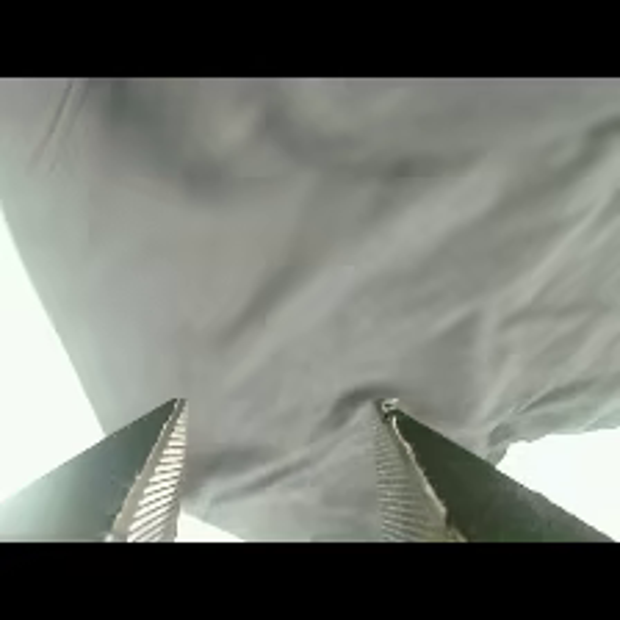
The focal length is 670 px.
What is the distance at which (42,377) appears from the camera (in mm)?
221

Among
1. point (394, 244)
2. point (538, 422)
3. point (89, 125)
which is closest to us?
point (89, 125)

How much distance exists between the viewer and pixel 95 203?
188 millimetres

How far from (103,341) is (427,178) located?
4.82 inches

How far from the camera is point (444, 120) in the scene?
0.704 ft

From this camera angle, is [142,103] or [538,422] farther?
[538,422]

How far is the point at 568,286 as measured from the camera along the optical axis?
30.0 cm

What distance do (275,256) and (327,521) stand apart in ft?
0.595

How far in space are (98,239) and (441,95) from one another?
11.5 cm

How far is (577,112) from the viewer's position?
9.34 inches

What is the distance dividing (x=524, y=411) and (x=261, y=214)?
0.682 feet

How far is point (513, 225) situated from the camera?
262 mm

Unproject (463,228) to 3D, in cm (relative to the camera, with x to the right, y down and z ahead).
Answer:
(6.6, -3.5, 25.0)

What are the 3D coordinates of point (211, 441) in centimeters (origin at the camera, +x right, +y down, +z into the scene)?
(-3.2, 5.0, 27.4)

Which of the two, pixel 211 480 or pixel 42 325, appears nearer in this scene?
pixel 42 325

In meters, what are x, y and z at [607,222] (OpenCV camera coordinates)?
(0.136, -0.042, 0.283)

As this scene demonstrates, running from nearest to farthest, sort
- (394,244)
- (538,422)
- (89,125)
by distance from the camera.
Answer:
(89,125) < (394,244) < (538,422)

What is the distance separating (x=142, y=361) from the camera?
23.2 centimetres

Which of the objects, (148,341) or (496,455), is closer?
(148,341)

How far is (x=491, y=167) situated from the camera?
0.237 meters

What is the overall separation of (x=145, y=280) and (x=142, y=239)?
0.016 m

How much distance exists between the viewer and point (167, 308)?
22.1 cm

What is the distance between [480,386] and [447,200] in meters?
0.112
